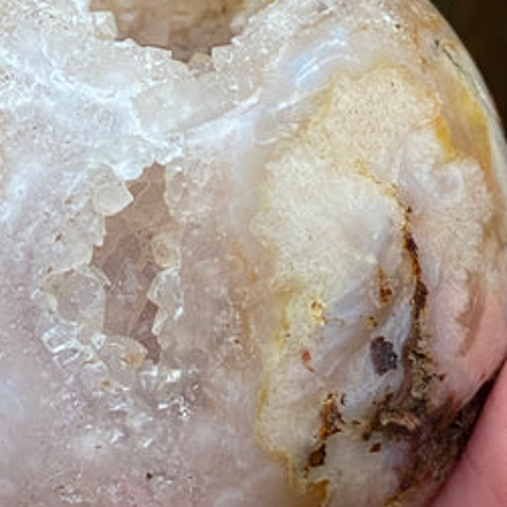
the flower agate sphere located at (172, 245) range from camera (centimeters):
15
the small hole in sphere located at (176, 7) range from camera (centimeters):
16
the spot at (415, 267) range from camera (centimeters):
15
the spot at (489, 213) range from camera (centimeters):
16
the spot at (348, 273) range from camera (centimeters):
15
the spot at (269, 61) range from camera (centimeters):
15
